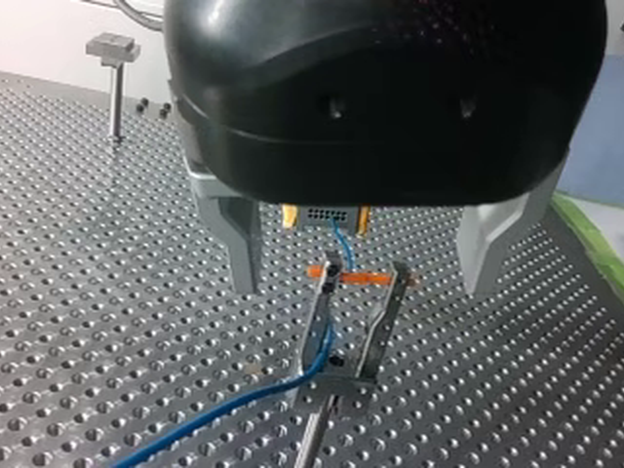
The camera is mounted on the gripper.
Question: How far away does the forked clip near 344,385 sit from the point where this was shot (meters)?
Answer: 0.212 meters

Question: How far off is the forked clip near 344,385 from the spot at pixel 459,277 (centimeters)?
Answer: 37.1 centimeters

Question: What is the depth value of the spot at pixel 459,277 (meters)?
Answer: 0.560 meters

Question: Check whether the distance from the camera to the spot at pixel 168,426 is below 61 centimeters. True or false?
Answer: true

